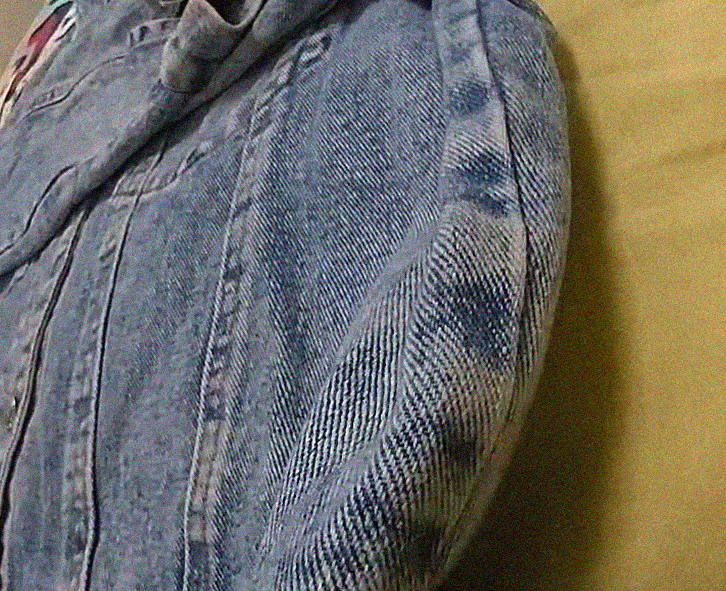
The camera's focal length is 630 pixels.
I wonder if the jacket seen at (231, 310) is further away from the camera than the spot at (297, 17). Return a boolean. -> False
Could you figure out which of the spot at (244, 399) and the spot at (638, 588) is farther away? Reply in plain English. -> As for the spot at (244, 399) and the spot at (638, 588), the farther away is the spot at (244, 399).
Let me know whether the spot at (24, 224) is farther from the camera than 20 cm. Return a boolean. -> True
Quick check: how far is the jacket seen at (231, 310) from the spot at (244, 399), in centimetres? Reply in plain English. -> The spot at (244, 399) lies at a distance from the jacket seen at (231, 310) of about 2.7 cm.
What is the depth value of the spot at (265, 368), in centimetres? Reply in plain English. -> From where the picture was taken, the spot at (265, 368) is about 14.0 cm away.
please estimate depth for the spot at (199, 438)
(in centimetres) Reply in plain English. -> The range from the camera to the spot at (199, 438) is 14.5 cm.
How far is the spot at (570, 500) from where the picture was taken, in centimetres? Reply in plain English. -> The z-distance from the camera to the spot at (570, 500) is 9.5 cm.
